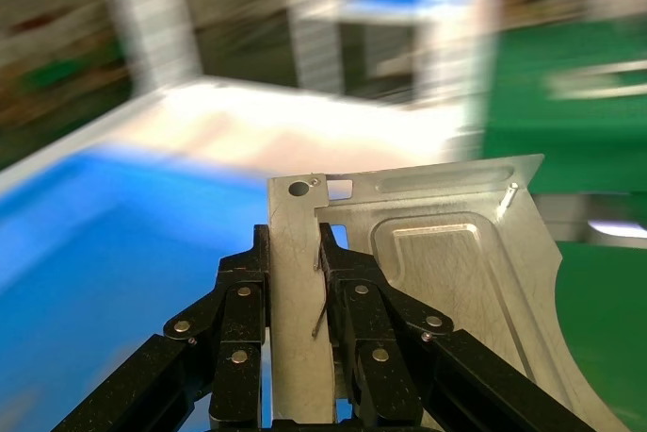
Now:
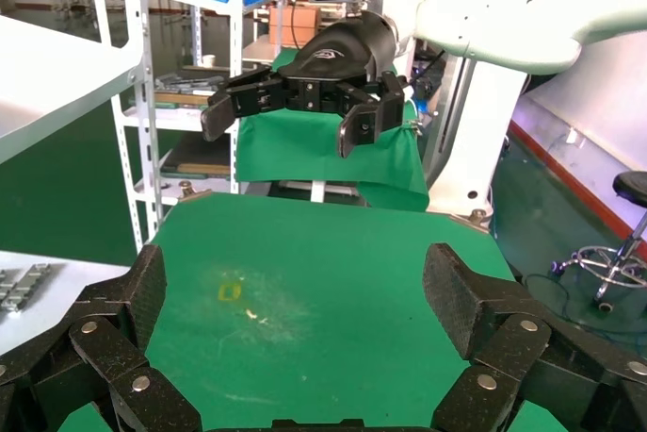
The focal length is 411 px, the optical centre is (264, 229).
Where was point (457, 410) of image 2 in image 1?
on the gripper
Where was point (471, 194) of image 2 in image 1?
out of view
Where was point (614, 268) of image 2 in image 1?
out of view
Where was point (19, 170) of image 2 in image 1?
hidden
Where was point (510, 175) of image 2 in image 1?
out of view
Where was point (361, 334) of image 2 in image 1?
out of view
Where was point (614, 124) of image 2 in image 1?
out of view
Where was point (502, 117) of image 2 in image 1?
out of view
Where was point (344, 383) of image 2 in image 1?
out of view
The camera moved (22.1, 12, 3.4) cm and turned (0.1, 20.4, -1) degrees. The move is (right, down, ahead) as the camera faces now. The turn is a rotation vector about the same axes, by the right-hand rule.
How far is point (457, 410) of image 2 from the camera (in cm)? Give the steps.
In image 1: it moves with the camera, so can't triangulate
Depth ≈ 7.8 cm
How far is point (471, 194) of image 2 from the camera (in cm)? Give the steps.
In image 1: out of view, so can't triangulate
Depth ≈ 191.1 cm
